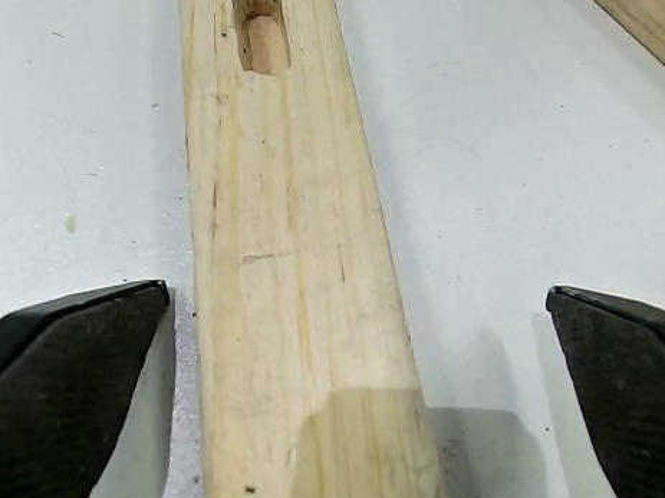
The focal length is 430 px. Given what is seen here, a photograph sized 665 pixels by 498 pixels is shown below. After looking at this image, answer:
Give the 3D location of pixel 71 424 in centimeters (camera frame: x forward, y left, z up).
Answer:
(7.2, 4.2, -2.8)

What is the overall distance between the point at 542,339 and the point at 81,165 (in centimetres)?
12.3

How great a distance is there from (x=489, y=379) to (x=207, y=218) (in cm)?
7.3

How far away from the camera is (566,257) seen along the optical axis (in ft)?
0.378

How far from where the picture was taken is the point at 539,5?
159 millimetres

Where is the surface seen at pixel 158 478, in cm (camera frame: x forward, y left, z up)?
(8.9, 3.5, -4.7)

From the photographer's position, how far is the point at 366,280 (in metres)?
0.076

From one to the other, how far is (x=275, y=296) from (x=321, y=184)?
0.024 m

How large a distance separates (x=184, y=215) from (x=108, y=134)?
30mm

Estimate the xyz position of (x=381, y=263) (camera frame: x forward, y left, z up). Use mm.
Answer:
(77, -9, -3)

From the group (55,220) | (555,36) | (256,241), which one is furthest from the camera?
(555,36)

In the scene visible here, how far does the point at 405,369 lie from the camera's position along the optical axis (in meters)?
0.069

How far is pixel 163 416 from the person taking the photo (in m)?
0.094

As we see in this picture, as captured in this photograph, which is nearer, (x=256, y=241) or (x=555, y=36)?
(x=256, y=241)

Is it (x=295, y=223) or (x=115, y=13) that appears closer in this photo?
(x=295, y=223)

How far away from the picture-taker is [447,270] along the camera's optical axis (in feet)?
0.364

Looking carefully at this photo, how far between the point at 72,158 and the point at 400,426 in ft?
0.338

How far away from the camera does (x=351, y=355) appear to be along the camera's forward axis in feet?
0.227

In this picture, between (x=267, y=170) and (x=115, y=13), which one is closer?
(x=267, y=170)

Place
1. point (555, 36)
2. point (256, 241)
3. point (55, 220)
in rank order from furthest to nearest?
1. point (555, 36)
2. point (55, 220)
3. point (256, 241)

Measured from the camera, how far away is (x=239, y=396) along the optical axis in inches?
2.60

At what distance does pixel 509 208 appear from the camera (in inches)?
4.72
